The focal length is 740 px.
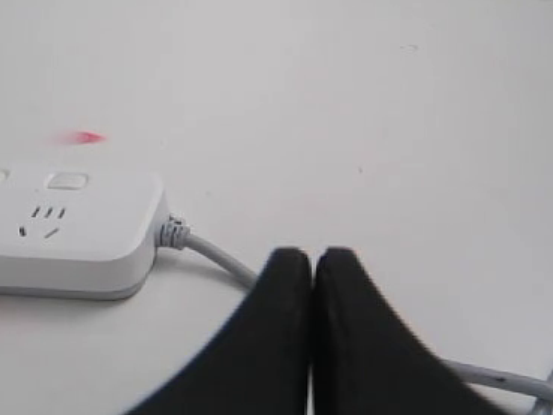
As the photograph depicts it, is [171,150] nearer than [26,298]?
No

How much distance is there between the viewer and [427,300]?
1.196 feet

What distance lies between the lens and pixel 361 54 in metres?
0.557

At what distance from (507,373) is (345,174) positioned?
0.160 metres

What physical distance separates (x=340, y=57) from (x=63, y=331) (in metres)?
0.304

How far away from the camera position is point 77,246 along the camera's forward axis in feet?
1.144

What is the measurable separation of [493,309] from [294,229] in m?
0.110

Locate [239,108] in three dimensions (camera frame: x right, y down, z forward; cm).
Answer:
(-2.6, -6.7, 49.8)

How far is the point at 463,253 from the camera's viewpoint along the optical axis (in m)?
0.389

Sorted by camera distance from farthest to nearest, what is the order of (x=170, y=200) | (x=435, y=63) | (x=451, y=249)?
(x=435, y=63) → (x=170, y=200) → (x=451, y=249)

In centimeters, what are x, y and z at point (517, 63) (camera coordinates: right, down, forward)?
(18.4, -10.9, 54.9)

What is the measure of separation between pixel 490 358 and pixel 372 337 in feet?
0.882

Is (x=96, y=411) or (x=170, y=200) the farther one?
(x=170, y=200)

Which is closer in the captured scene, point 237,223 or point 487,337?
point 487,337

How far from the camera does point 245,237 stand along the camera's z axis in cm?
39.8

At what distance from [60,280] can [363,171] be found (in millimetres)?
189

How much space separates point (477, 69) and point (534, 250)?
0.195 metres

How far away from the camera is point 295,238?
0.398 m

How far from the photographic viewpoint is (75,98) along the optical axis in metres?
0.506

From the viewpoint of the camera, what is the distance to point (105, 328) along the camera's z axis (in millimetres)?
350

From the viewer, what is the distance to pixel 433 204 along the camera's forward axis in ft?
1.379

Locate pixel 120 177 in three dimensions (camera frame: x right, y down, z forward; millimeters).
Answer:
(-82, -16, 392)

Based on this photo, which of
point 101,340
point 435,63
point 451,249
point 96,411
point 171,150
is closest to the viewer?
point 96,411
